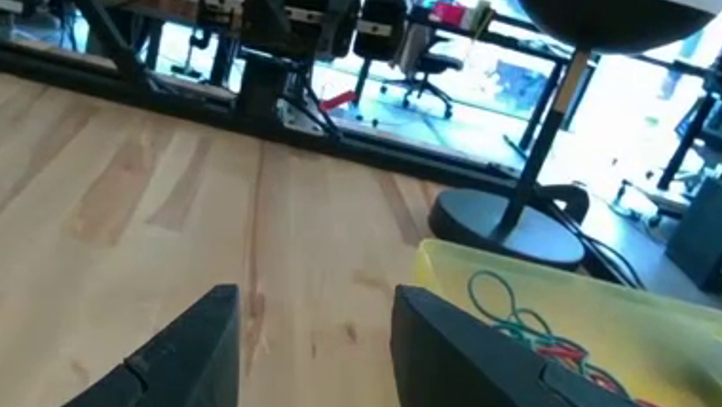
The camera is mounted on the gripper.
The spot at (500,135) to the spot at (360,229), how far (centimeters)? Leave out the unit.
453
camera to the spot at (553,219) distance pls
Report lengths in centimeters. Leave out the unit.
72
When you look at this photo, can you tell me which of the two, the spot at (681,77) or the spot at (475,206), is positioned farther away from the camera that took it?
spot at (681,77)
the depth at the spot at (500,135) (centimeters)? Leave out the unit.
496
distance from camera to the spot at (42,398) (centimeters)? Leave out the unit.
28
